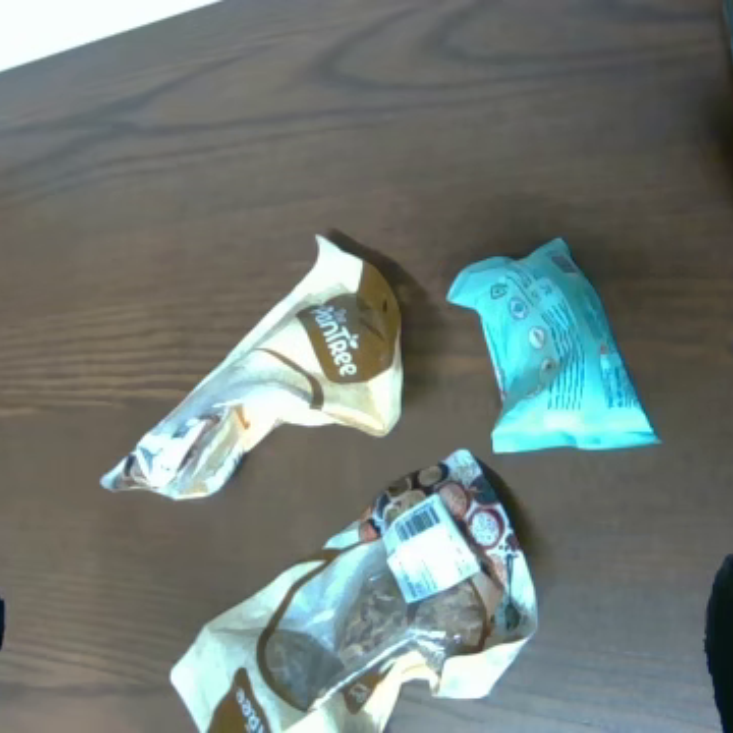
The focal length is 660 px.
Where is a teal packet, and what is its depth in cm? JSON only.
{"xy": [573, 406], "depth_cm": 32.7}
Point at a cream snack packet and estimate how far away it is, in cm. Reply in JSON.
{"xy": [310, 373], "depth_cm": 37.3}
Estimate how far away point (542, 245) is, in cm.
39.3
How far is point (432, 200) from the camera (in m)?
0.430
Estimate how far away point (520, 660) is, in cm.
33.7
